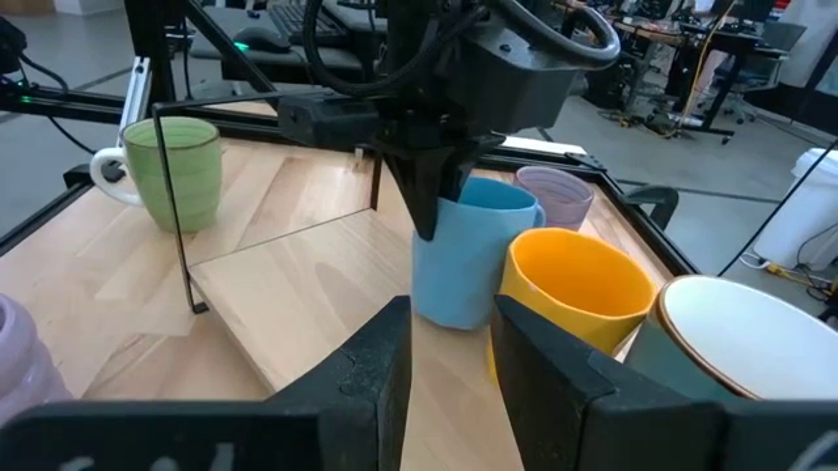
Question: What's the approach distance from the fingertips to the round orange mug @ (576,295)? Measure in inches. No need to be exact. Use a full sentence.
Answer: The axial distance from the jaws to the round orange mug @ (576,295) is 7 in.

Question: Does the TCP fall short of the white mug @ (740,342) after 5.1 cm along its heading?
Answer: yes

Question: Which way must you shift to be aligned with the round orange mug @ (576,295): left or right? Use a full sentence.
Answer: Relative to my fingers, the round orange mug @ (576,295) is on my right.

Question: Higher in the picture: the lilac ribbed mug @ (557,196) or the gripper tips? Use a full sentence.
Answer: The lilac ribbed mug @ (557,196) is higher in the picture.

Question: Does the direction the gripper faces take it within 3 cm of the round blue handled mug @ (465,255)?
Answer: no

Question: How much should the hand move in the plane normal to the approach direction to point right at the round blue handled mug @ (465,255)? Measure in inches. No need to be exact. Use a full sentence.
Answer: The in-plane displacement from the gripper axis to the round blue handled mug @ (465,255) amounts to 1 in to the right and 2 in down.

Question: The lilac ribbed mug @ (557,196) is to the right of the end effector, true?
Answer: yes

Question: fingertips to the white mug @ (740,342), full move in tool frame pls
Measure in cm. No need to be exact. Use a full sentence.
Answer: The fingertips will meet the white mug @ (740,342) after a gripper-frame move of 14 cm to the right, 6 cm down and 7 cm forward.

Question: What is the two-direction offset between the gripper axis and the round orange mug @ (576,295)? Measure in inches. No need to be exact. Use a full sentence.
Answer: Aligning the claw with the round orange mug @ (576,295) in the gripper's frame takes 4 in to the right and 3 in down.

